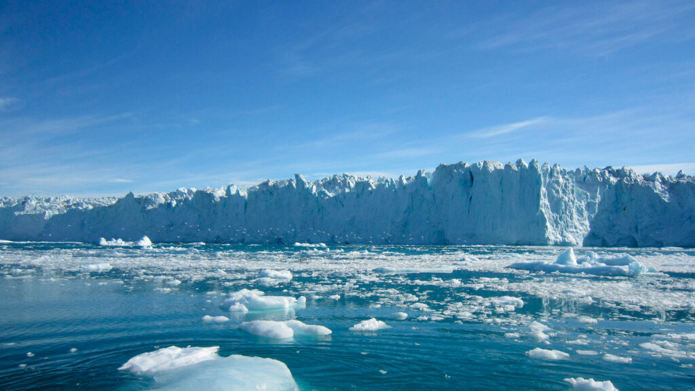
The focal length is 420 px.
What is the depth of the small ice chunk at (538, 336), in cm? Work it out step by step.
Opposite edges: (528, 334), (549, 337)
Physical span ≈ 25.2 cm
Apparent span = √((549 − 528)² + (337 − 334)²) = 21 px
Depth = focal length × physical span ÷ apparent span = 420 × 25.2 ÷ 21 = 504.0 cm
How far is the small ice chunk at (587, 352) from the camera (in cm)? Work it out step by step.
Opposite edges: (576, 352), (598, 353)
Physical span ≈ 23.5 cm
Apparent span = √((598 − 576)² + (353 − 352)²) = 22 px
Depth = focal length × physical span ÷ apparent span = 420 × 23.5 ÷ 22 = 448.6 cm
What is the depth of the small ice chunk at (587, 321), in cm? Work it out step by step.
Opposite edges: (577, 318), (597, 323)
Physical span ≈ 28.4 cm
Apparent span = √((597 − 577)² + (323 − 318)²) = 21 px
Depth = focal length × physical span ÷ apparent span = 420 × 28.4 ÷ 21 = 568.0 cm
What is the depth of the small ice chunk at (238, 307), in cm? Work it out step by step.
Opposite edges: (228, 308), (248, 310)
Physical span ≈ 31.8 cm
Apparent span = √((248 − 228)² + (310 − 308)²) = 20 px
Depth = focal length × physical span ÷ apparent span = 420 × 31.8 ÷ 20 = 667.8 cm
